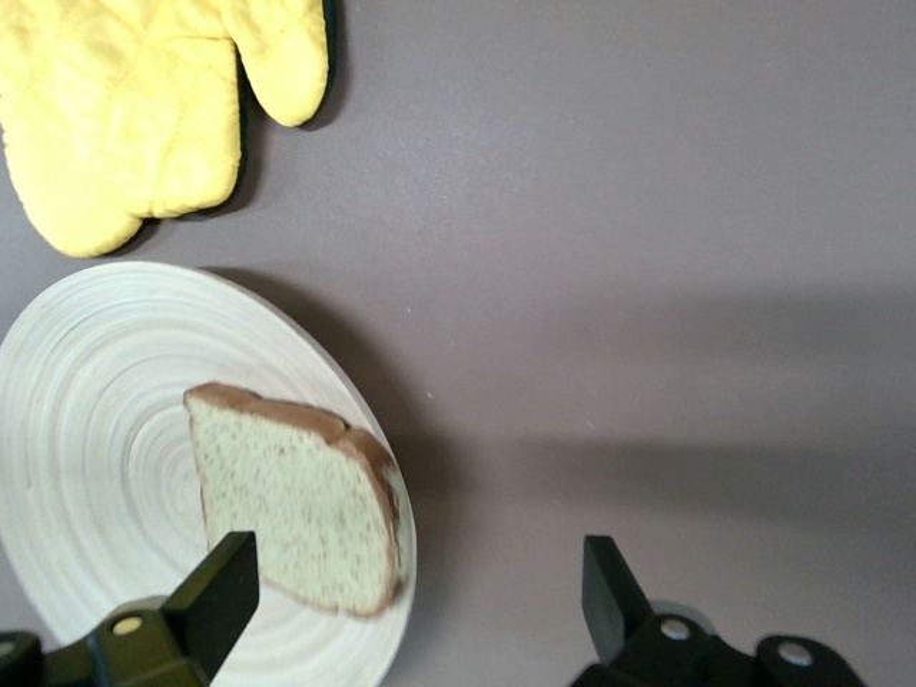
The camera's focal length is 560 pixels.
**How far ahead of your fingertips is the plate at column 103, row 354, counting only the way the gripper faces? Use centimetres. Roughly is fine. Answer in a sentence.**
For the fingertips to be even with the plate at column 103, row 354, the arm must advance 17 cm.

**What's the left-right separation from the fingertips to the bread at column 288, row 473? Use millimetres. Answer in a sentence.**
Measured left/right from the fingertips, the bread at column 288, row 473 sits 73 mm to the left.

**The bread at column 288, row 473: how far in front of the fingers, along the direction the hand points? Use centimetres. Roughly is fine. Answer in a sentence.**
For the fingertips to be even with the bread at column 288, row 473, the arm must advance 11 cm.

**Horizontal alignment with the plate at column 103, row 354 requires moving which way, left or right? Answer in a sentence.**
From the hand's current position, the plate at column 103, row 354 is to the left.

